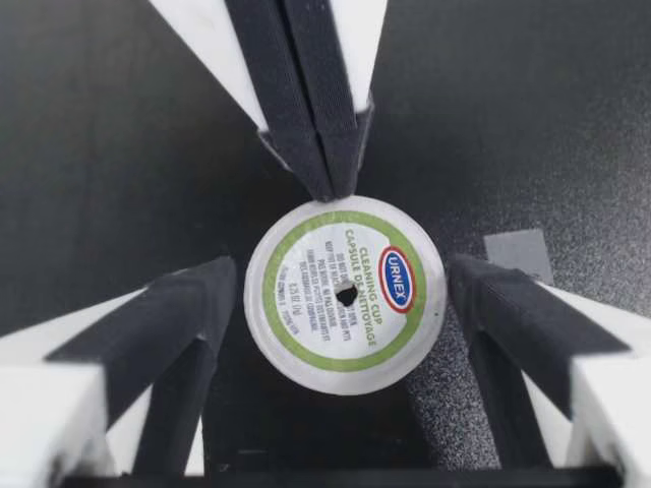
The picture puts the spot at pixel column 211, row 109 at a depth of 21.3 centimetres.
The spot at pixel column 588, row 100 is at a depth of 21.1 centimetres.
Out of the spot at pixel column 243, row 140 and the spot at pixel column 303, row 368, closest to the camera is the spot at pixel column 303, row 368.
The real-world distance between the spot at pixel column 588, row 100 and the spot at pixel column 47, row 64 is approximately 18.0 centimetres.
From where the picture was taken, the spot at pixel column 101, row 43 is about 22.0 centimetres away.
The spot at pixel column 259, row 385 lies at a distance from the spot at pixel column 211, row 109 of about 9.1 centimetres.
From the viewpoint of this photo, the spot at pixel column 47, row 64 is 21.8 centimetres away.
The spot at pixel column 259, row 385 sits 19.0 centimetres from the camera.
